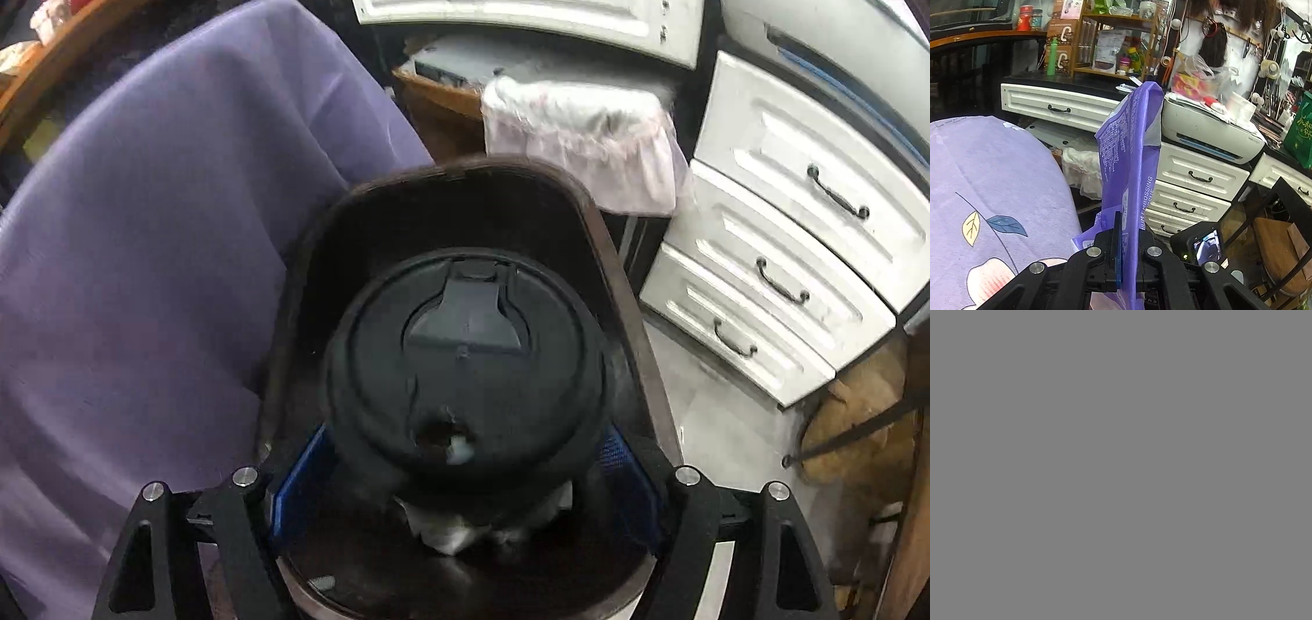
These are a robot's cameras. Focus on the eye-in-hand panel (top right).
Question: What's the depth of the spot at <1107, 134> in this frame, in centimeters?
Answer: Its depth is about 14.7 centimeters.

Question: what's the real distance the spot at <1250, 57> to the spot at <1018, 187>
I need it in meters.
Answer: The distance is about 1.167 meters.

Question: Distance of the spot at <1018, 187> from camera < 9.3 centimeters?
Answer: no

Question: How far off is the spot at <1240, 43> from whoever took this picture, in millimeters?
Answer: 714 millimeters.

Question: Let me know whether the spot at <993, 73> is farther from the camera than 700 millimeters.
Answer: yes

